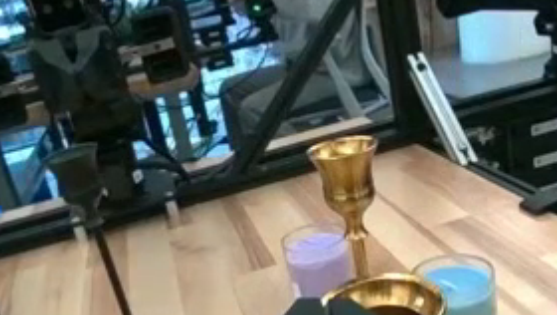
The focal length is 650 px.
Prompt: How far are the point at (170,314) and the point at (494,66) from each other (cm)? Number only.
Response: 431.7

Prompt: Which is the closer of the two, the point at (52,98) or the point at (494,66)?
Response: point at (52,98)

Prompt: What's the length of the vector from the point at (313,86) to the point at (52,98) (cm)? Number only.
Response: 199.0

